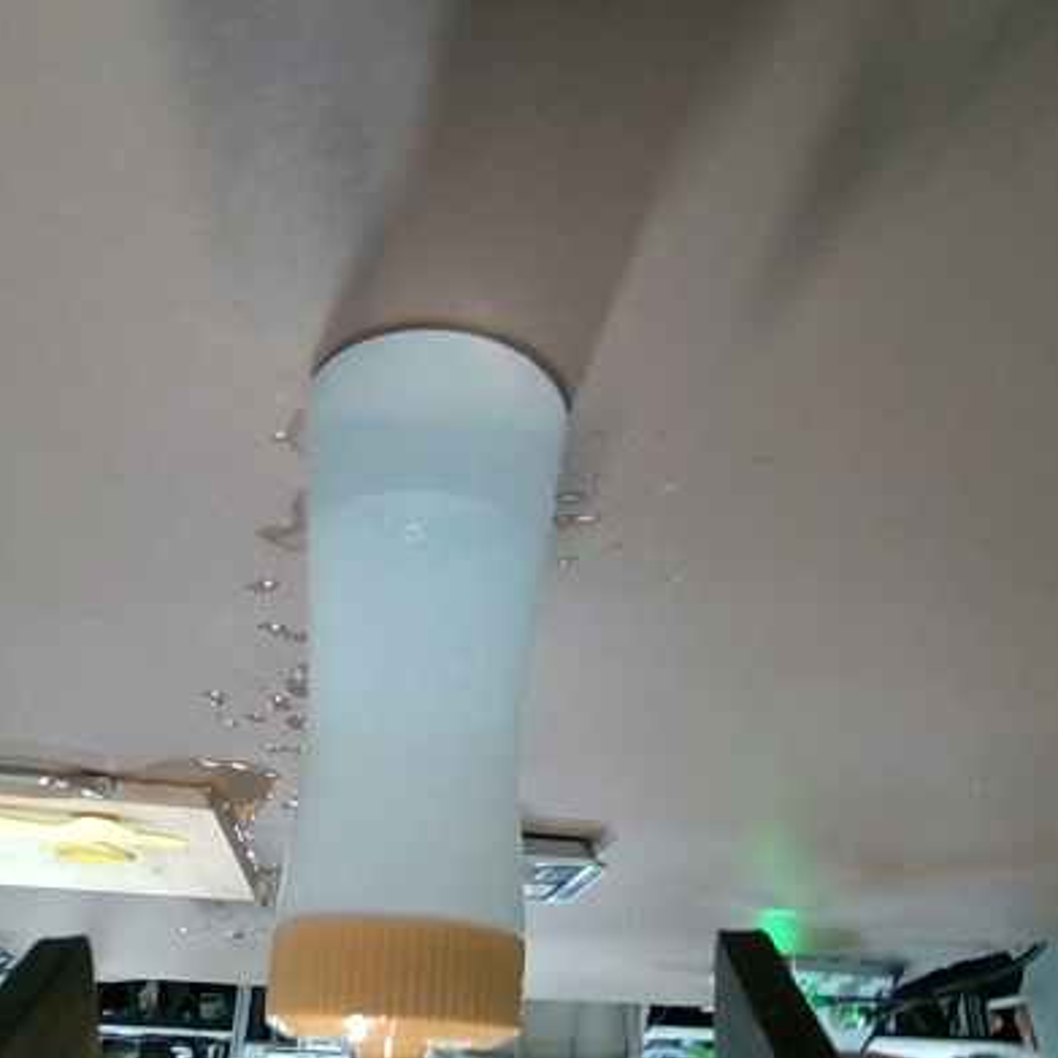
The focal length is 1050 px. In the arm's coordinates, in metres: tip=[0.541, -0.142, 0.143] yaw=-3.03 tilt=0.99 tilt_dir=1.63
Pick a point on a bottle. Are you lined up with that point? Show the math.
Bottle: at (415, 672)
Going straight down, the gripper lands at: (468, 233)
Error right in the image ~ -0.005 m
Error up in the image ~ -0.039 m
Image right, in the arm's axes = (cos(yaw), sin(yaw)) = (cos(-3.03), sin(-3.03)) = (-0.994, -0.111)
Image up, in the arm's axes = (-sin(yaw), cos(yaw)) = (0.111, -0.994)
Move = error right * image right + error up * image up = -0.005 * (-0.994, -0.111) + (-0.039) * (0.111, -0.994) = (0.001, 0.039) m
New position = tip + move = (0.541, -0.142) + (0.001, 0.039) = (0.542, -0.103) m
Length of the move = sqrt(0.001**2 + 0.039**2) = 0.039 m
Lined up (within 0.02 m)? 0.039 >= 0.02, so no
